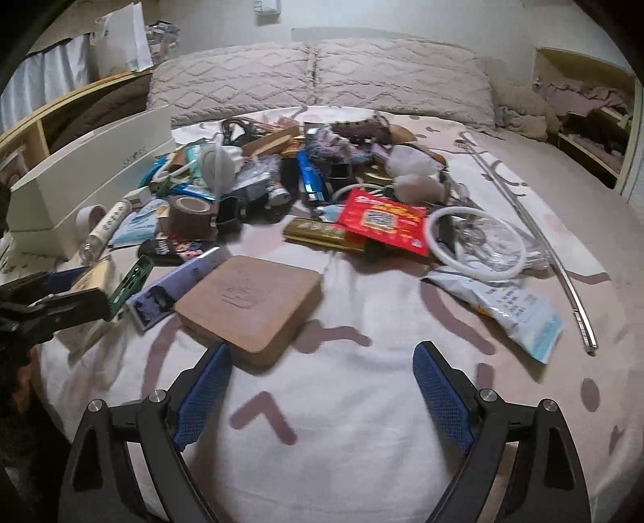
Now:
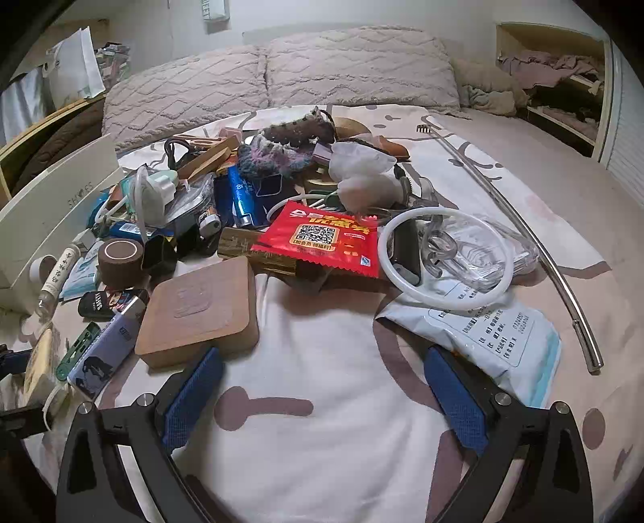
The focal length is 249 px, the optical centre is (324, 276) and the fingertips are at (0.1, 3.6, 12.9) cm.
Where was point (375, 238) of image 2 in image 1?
[423, 224]
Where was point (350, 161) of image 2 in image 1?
[408, 162]
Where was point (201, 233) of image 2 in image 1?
[270, 202]
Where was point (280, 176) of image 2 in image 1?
[347, 165]
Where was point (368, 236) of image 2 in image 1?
[418, 223]
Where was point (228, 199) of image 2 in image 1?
[295, 178]
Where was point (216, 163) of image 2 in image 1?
[280, 146]
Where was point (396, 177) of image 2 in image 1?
[440, 180]
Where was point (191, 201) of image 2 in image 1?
[259, 175]
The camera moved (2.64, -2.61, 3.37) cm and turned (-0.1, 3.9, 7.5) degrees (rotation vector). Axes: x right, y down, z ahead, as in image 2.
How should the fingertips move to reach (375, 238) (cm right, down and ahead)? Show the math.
In image 1: (423, 224)
Lens distortion: too large to triangulate
Estimated depth ≈ 14.4 cm
Right of the camera = (x − centre x) × depth / focal length = (375 − 324) × 14.4 / 249 = 2.9 cm
Down from the camera = (y − centre y) × depth / focal length = (238 − 276) × 14.4 / 249 = -2.2 cm
From the fingertips = (right, down, depth) − fingertips = (2.9, -2.2, 14.4) − (0.1, 3.6, 12.9) = (2.8, -5.8, 1.5) cm
Between the fingers? no
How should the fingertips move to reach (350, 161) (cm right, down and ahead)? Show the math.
In image 1: (408, 162)
Lens distortion: too large to triangulate
Estimated depth ≈ 16.4 cm
Right of the camera ≈ 1.9 cm
Down from the camera ≈ -8.2 cm
From the fingertips = (right, down, depth) − fingertips = (1.9, -8.2, 16.4) − (0.1, 3.6, 12.9) = (1.8, -11.8, 3.5) cm
Between the fingers? no
